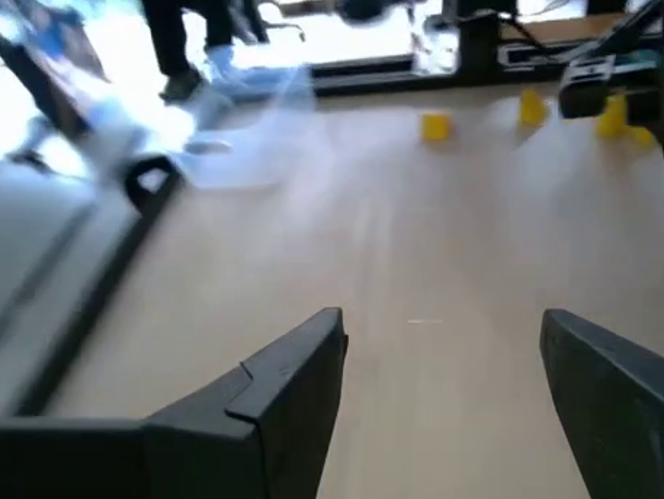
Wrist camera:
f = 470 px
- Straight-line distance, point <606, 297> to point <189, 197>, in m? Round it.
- ~0.45 m
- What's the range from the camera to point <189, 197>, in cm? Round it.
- ~57 cm
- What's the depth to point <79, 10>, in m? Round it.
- ~2.75 m
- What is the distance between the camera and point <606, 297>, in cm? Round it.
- ~35 cm
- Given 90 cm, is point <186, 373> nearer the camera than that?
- Yep
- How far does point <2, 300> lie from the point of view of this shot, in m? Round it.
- ~1.88 m
